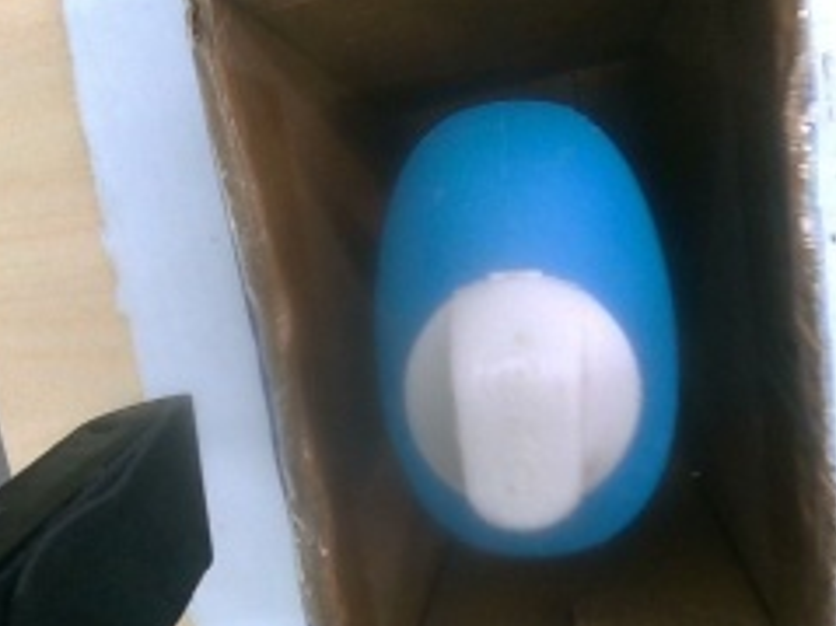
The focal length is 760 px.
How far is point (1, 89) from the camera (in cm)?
32.2
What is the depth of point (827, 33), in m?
0.269
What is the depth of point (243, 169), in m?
0.135
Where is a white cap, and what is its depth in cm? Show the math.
Position in the image: (519, 365)
Opposite edges: (438, 309), (604, 475)
Size in pixels = sqrt((604 - 438)**2 + (475 - 309)**2) = 235 px
Actual size ~ 3.2 cm
Depth = focal length * actual size / size in pixels = 760 * 3.2 / 235 = 10.3 cm
